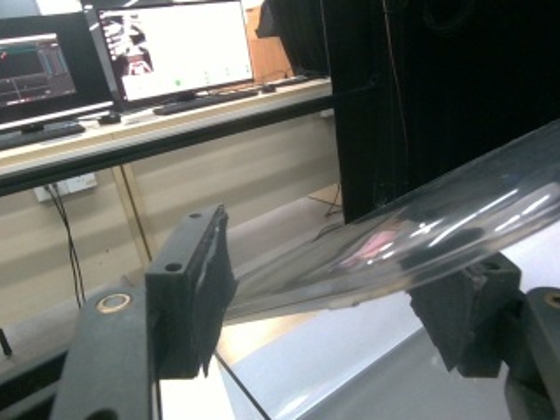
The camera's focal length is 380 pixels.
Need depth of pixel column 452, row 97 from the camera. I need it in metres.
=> Pixel column 452, row 97 sits about 1.29 metres away.
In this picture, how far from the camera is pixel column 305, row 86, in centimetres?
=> Approximately 164 centimetres.
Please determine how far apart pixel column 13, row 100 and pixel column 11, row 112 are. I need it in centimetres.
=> I get 4 centimetres.
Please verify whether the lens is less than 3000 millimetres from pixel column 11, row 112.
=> Yes.
